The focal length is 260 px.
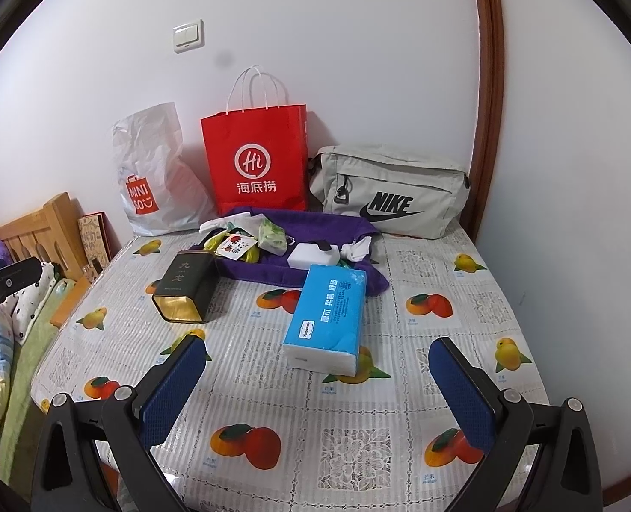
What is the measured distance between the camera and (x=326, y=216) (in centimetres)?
59.7

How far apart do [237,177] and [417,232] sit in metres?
0.441

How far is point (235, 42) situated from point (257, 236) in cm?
51.7

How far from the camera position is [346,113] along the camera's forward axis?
0.607 meters

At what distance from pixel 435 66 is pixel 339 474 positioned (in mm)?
845

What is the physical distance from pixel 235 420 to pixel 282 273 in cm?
25.1

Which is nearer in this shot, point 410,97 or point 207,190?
point 410,97

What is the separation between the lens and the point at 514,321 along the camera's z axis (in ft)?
1.183

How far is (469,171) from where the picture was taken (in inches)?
26.43

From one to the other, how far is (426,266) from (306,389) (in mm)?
339

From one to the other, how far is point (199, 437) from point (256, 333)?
0.589 feet

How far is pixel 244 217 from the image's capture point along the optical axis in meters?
0.566

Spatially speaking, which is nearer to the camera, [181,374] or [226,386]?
[181,374]

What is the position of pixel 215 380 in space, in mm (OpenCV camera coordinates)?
(-134, 165, 307)

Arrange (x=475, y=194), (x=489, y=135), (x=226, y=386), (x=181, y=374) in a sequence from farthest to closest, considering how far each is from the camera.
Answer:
(x=475, y=194), (x=489, y=135), (x=226, y=386), (x=181, y=374)

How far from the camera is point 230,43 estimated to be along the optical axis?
1.594 feet

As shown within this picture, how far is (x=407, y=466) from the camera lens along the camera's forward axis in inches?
8.13

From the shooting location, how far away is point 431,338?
35.5cm

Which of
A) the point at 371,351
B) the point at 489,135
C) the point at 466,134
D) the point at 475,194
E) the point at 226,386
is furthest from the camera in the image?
the point at 475,194

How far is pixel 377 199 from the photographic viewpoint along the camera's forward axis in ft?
1.799

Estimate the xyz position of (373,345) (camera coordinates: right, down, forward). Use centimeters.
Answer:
(8.2, 12.7, 35.3)

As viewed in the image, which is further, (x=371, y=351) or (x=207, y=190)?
(x=207, y=190)

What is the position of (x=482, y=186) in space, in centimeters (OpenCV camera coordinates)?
(49.2, -20.9, 64.6)
